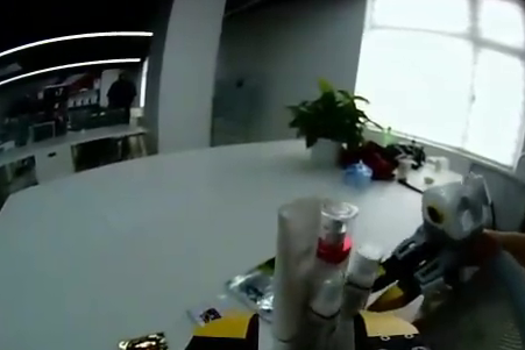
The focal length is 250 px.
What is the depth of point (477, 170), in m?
1.230
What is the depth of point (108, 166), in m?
0.808
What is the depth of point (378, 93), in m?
2.104
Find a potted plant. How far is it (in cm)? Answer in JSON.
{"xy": [330, 121], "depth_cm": 96.5}
